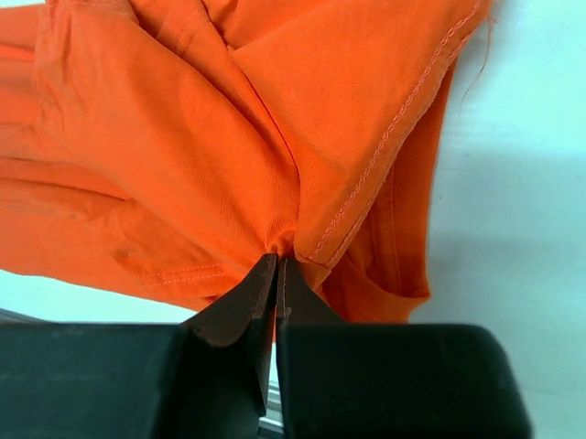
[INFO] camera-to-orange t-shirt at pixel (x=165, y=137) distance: 18.5cm
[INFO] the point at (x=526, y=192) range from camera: 16.2cm
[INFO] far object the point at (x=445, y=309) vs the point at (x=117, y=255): The point at (x=117, y=255)
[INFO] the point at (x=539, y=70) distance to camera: 14.4cm
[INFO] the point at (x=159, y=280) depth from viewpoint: 24.4cm
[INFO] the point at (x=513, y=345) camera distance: 19.2cm
